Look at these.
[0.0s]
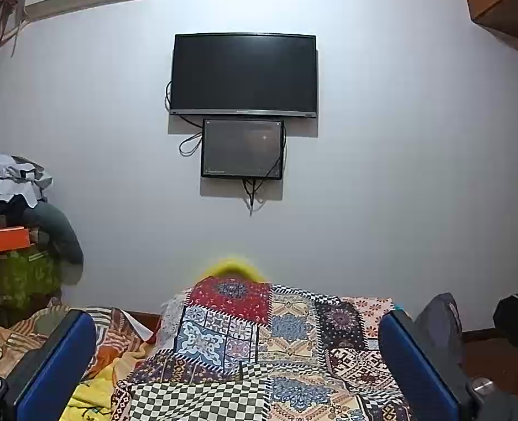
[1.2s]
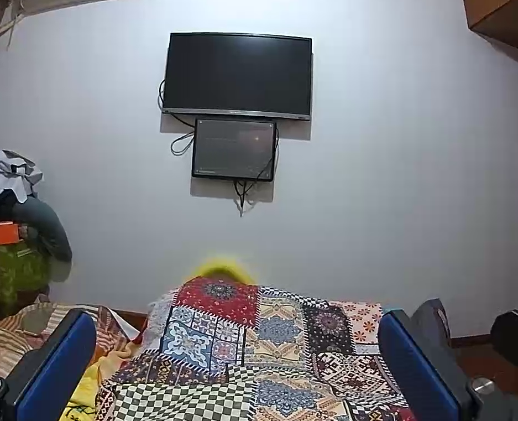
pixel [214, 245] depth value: 1.72 metres
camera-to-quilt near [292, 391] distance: 0.56 metres
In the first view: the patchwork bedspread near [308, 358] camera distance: 0.82 metres
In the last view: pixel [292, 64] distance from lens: 1.58 metres
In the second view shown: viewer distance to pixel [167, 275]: 1.73 metres
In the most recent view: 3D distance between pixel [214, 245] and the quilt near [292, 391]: 1.21 metres
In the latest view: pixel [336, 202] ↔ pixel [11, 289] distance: 1.69 metres
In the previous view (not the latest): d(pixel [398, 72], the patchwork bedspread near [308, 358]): 1.54 metres
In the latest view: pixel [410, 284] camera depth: 1.77 metres
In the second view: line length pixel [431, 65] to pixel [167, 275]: 1.91 metres
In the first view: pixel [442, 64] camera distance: 1.63 metres
